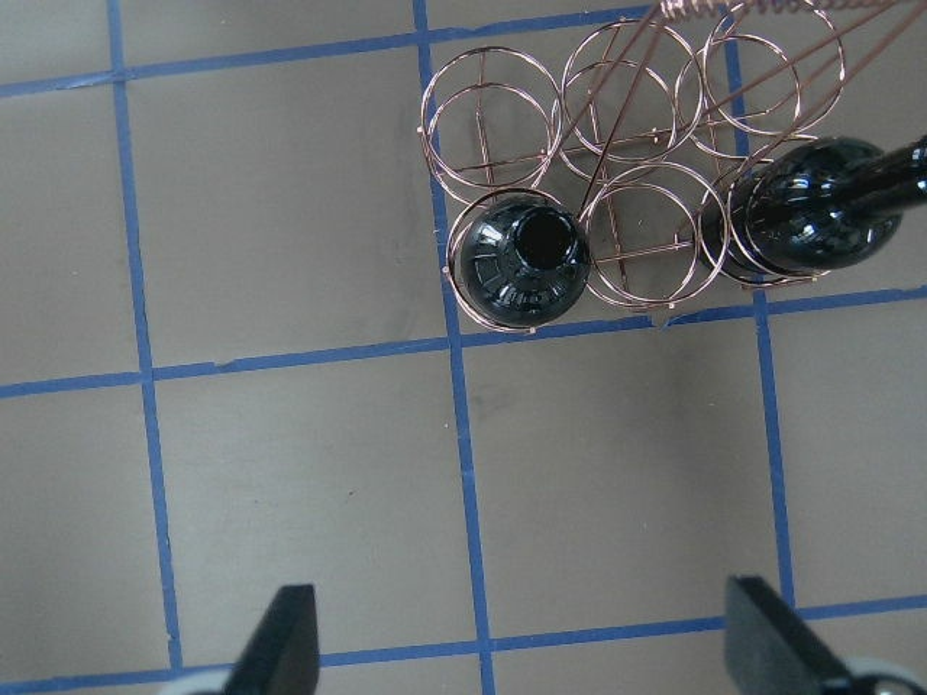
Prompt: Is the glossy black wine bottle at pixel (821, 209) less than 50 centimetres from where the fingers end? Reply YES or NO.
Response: YES

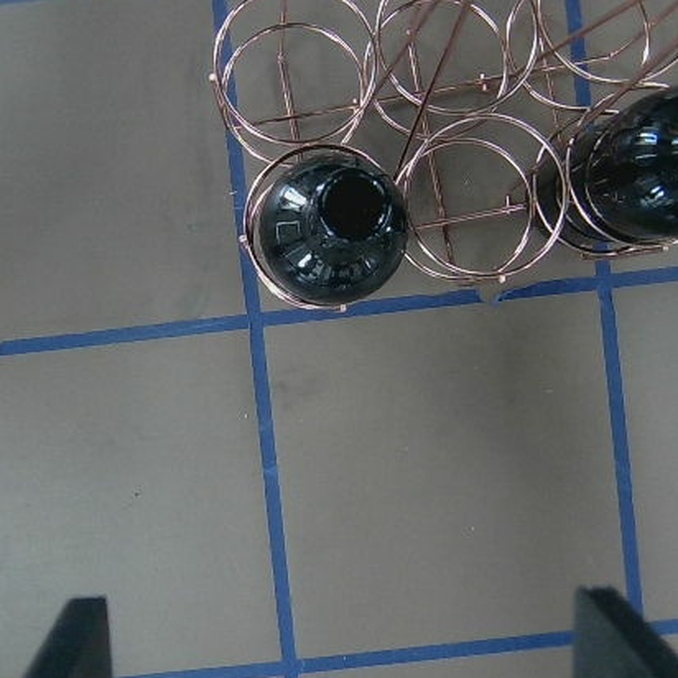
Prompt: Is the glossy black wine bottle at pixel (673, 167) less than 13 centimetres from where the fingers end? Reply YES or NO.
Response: NO

